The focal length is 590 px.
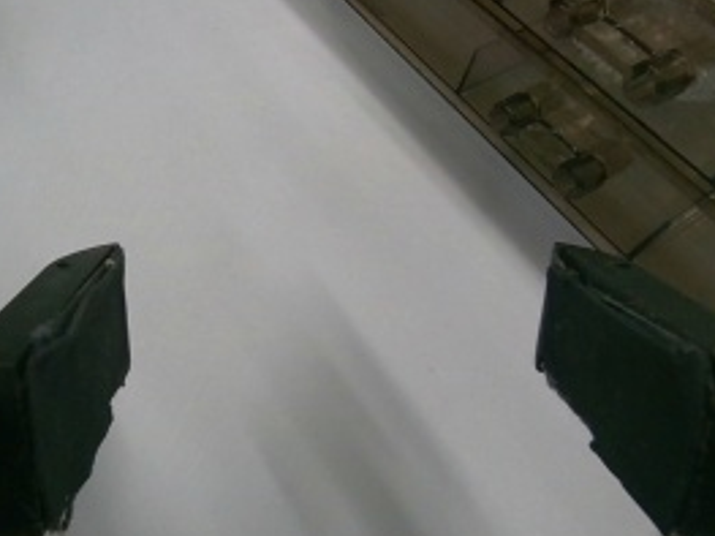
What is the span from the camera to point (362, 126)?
18.8 centimetres

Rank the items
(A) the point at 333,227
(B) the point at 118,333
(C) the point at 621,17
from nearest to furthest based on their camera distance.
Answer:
(B) the point at 118,333 → (C) the point at 621,17 → (A) the point at 333,227

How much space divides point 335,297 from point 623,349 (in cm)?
8.6

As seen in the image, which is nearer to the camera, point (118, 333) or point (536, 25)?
point (118, 333)

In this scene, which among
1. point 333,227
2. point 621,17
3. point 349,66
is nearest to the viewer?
point 621,17

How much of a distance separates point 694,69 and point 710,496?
98 millimetres

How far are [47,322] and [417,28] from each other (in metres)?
0.16

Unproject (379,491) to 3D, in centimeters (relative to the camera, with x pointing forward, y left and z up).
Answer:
(13.7, -0.4, -5.0)

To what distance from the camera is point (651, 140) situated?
151mm

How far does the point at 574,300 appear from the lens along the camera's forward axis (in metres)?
0.09

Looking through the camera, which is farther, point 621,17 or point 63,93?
point 63,93

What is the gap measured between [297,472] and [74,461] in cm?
7.0

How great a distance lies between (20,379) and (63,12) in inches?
7.06

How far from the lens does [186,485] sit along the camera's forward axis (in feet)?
0.43

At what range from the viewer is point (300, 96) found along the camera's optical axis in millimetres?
190

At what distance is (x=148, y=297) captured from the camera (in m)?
0.15

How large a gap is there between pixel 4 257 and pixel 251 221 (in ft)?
0.22

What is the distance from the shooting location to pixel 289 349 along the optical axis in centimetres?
14.9

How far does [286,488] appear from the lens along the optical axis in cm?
13.4

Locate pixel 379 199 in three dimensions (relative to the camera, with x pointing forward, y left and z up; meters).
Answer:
(0.176, -0.006, 0.020)

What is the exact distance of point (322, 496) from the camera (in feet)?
0.44

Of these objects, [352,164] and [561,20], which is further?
[352,164]

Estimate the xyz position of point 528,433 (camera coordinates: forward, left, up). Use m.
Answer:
(0.150, -0.041, -0.040)
